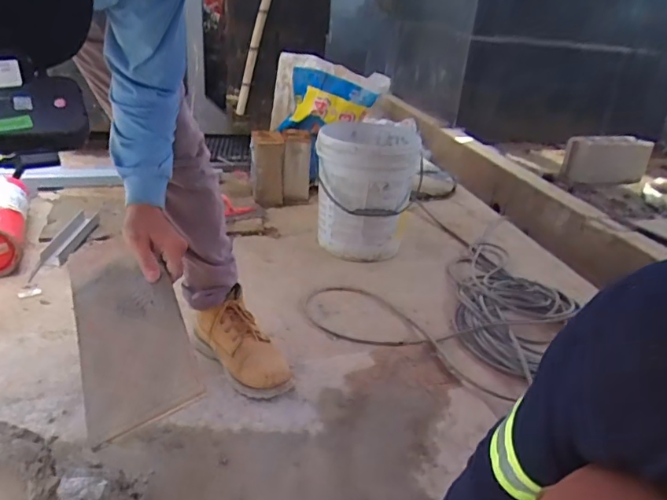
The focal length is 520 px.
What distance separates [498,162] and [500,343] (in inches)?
71.38

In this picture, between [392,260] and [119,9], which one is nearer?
[119,9]

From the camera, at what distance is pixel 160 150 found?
2.480ft

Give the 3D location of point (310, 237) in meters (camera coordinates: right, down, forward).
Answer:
(-0.072, -0.038, 1.604)

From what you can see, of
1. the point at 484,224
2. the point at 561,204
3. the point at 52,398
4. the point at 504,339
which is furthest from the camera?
the point at 561,204

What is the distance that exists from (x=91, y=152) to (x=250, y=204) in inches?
30.45

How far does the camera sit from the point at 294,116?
211.9 cm

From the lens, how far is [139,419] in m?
0.543

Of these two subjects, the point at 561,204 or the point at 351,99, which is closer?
the point at 351,99

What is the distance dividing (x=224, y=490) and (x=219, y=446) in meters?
0.087

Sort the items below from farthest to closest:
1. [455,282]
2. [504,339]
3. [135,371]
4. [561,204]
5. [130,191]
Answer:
[561,204] > [455,282] > [504,339] > [130,191] > [135,371]

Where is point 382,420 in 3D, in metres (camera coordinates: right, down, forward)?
(0.088, 0.305, 0.919)

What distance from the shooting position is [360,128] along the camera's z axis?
5.208 feet

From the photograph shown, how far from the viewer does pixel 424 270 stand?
5.038 ft

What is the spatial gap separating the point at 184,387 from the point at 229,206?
1181 mm

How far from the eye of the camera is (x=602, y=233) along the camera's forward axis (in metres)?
1.978

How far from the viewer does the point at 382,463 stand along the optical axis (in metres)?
0.839

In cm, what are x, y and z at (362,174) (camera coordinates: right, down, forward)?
(7.7, -20.2, 138.4)

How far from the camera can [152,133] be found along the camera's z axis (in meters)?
0.747

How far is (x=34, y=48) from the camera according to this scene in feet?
1.174

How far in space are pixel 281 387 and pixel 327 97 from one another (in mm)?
1347

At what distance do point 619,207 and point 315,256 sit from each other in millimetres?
1493

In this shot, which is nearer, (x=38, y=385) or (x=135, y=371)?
(x=135, y=371)
